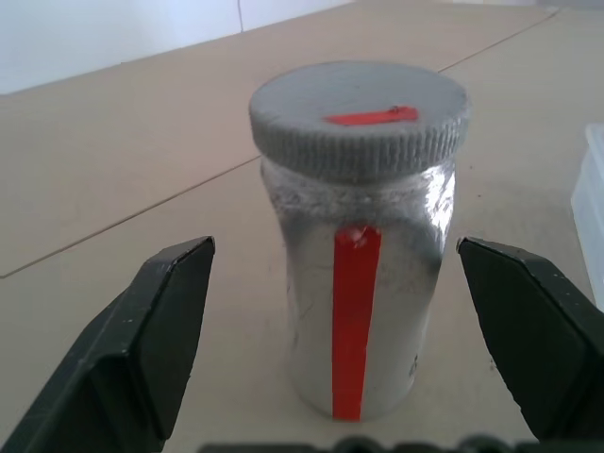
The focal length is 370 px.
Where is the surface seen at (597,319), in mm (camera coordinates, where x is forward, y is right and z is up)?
(62, 50, -16)

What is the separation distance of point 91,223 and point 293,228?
207 mm

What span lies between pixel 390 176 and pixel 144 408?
60 millimetres

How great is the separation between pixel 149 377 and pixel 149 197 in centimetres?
21.7

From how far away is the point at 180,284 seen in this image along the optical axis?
0.250 feet

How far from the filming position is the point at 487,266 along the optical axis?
8.8 cm

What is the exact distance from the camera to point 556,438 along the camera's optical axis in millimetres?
66

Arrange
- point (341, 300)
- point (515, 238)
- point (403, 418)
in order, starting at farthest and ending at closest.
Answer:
1. point (515, 238)
2. point (403, 418)
3. point (341, 300)

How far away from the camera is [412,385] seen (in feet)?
0.436

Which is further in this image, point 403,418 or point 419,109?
point 403,418

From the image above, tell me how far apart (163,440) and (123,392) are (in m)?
0.016

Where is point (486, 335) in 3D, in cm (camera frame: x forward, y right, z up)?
(8.9, 4.4, -2.6)

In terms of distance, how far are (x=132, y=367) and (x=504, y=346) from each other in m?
0.075

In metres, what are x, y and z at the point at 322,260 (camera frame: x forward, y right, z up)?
(0.085, 0.004, -0.008)

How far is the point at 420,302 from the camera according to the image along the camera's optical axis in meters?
0.100

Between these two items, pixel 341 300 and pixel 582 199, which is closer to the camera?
pixel 341 300

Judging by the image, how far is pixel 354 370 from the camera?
0.109m

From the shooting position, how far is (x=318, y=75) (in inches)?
3.53

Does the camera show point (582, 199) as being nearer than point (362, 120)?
No

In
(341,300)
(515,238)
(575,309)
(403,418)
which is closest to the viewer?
(575,309)

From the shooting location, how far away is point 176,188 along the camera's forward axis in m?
0.266

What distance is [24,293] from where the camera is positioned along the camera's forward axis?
0.192 m

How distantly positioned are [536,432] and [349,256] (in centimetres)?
4.9
